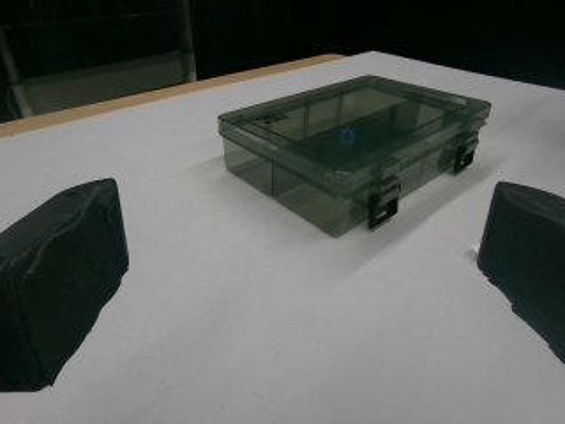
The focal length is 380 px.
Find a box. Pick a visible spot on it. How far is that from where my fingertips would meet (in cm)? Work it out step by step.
Where the fingertips would meet: pixel (294, 195), depth ≈ 10.8 cm
Box: pixel (338, 145), depth ≈ 31.6 cm
Forward = object depth − fingertip depth = 31.6 − 10.8 = 20.8 cm
Right of the fingertips ≈ 4.5 cm
Down from the fingertips ≈ -5.0 cm
Straight-line distance = √(forward² + right² + down²) = √(20.8² + 4.5² + (-5.0)²) = 21.9 cm
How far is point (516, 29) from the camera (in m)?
0.72
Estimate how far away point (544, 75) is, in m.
0.68
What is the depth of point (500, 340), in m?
0.19
